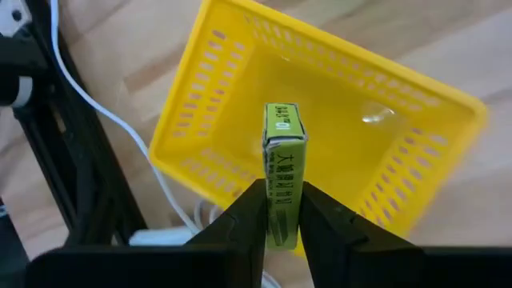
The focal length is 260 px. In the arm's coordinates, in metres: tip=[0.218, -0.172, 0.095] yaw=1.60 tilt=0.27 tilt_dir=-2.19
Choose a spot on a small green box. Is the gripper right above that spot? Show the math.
Small green box: pixel (284, 137)
Going straight down, the gripper lands at: (282, 190)
Gap right in the image ≈ 0.004 m
Gap up in the image ≈ 0.027 m
Image right, in the arm's axes = (cos(yaw), sin(yaw)) = (cos(1.60), sin(1.60)) = (-0.029, 1.000)
Image up, in the arm's axes = (-sin(yaw), cos(yaw)) = (-1.000, -0.029)
Move = gap right × image right + gap up × image up = 0.004 × (-0.029, 1.000) + 0.027 × (-1.000, -0.029) = (-0.027, 0.003) m
Goal = tip + move = (0.218, -0.172) + (-0.027, 0.003) = (0.191, -0.169) m
Distance to move = √((-0.027)² + 0.003²) = 0.027 m
Lined up (within 0.02 m)? 0.027 ≥ 0.02, so no
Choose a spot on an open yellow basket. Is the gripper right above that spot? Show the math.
Open yellow basket: pixel (352, 168)
Going straight down, the gripper lands at: (282, 190)
Gap right in the image ≈ 0.039 m
Gap up in the image ≈ -0.011 m, ignoring height (the point only appears above the landing spot because of the viewpoint)
Image right, in the arm's axes = (cos(yaw), sin(yaw)) = (cos(1.60), sin(1.60)) = (-0.029, 1.000)
Image up, in the arm's axes = (-sin(yaw), cos(yaw)) = (-1.000, -0.029)
Move = gap right × image right + gap up × image up = 0.039 × (-0.029, 1.000) + (-0.011) × (-1.000, -0.029) = (0.010, 0.039) m
Goal = tip + move = (0.218, -0.172) + (0.010, 0.039) = (0.228, -0.133) m
Distance to move = √(0.010² + 0.039²) = 0.040 m
Lined up (within 0.02 m)? 0.040 ≥ 0.02, so no
